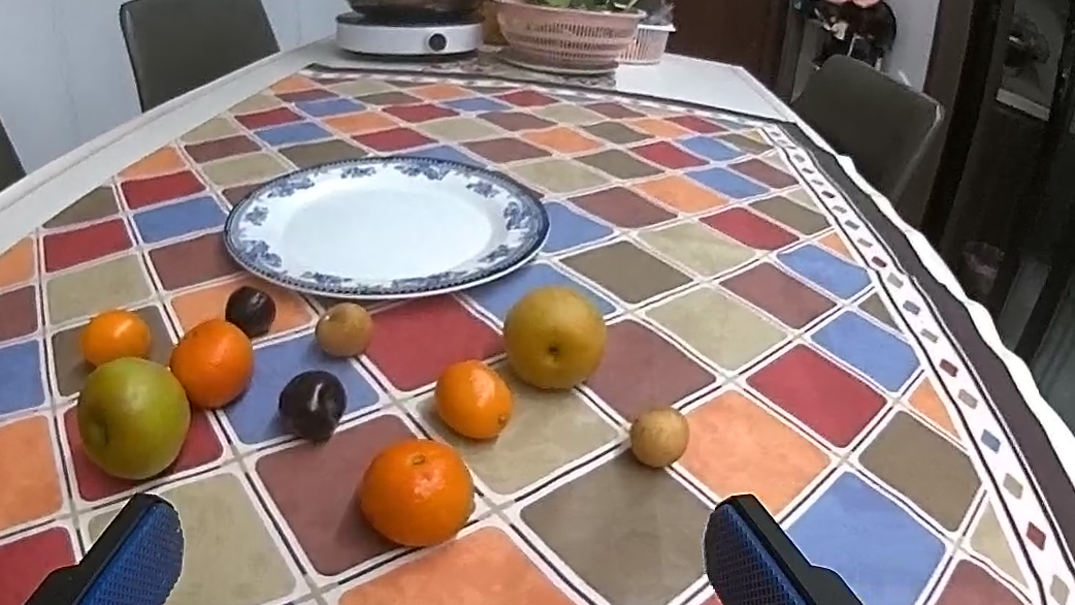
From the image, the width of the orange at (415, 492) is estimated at 40 mm.
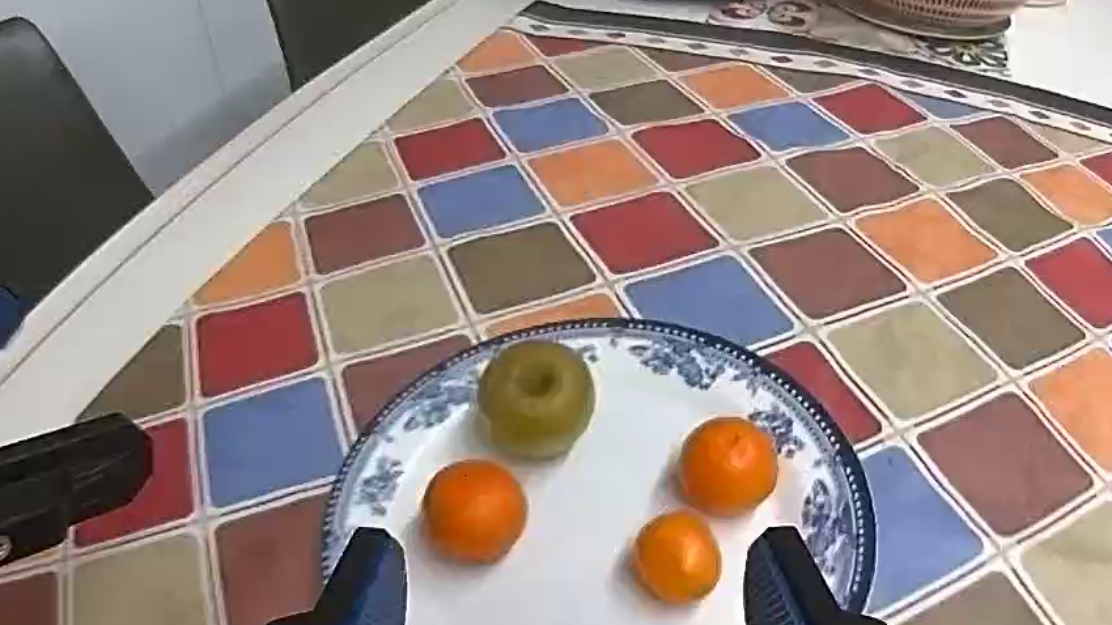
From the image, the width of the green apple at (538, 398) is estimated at 48 mm.
